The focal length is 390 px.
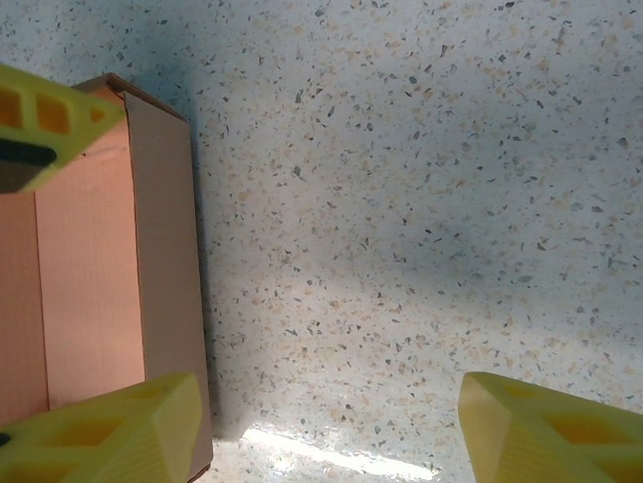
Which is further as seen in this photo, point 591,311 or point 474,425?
point 591,311

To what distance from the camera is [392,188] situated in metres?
0.157

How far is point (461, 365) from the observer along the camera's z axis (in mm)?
149

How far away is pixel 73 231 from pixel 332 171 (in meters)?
0.137

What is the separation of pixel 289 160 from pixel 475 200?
7.7 cm

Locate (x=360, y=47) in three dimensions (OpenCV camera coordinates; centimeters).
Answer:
(1.5, -8.2, 16.1)

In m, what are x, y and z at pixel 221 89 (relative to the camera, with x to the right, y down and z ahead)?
(-0.046, -0.071, 0.178)

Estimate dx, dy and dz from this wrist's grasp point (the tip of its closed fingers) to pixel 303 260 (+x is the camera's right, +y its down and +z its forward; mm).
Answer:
(-9, -28, 74)

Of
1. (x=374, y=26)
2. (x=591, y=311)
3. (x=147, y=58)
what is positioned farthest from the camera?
(x=147, y=58)

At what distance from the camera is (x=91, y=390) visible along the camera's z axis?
0.642ft

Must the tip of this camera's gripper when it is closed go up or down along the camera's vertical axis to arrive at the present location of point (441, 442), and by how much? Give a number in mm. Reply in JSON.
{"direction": "down", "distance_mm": 41}

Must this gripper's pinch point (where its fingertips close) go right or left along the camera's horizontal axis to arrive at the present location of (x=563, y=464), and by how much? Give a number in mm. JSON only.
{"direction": "right", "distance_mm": 33}

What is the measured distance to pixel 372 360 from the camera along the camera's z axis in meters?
0.158

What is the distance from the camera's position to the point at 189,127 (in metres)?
0.177

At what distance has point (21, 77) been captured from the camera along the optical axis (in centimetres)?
10.2

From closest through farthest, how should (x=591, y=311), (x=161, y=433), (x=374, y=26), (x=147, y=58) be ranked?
(x=161, y=433) → (x=591, y=311) → (x=374, y=26) → (x=147, y=58)

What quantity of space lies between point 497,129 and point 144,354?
154mm

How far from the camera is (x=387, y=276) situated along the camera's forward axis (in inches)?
6.19

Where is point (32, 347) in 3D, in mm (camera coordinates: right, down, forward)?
(-148, 52, 199)

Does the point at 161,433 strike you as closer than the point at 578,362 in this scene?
Yes

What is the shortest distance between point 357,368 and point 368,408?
1.6 centimetres

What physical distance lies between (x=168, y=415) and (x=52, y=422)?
1.9 centimetres

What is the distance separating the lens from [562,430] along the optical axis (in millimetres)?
71

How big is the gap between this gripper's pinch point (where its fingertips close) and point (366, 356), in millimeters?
69

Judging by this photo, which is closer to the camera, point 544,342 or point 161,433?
point 161,433

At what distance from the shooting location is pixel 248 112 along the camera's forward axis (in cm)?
17.4

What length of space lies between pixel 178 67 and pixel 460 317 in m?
0.168
